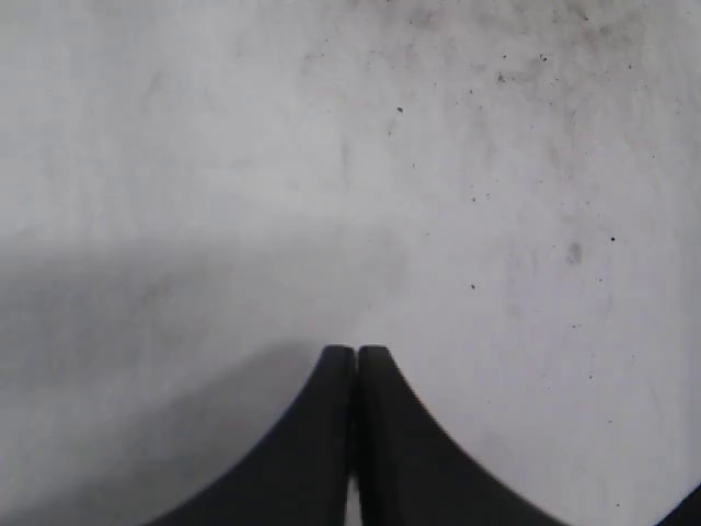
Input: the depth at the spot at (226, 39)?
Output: Somewhere near 155 millimeters.
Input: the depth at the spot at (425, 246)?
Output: Somewhere near 185 millimeters.
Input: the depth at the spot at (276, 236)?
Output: Somewhere near 152 millimeters.
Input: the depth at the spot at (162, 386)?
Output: Somewhere near 127 millimeters.
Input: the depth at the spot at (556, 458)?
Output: Somewhere near 203 millimeters.
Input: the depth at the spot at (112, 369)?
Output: Somewhere near 121 millimeters.
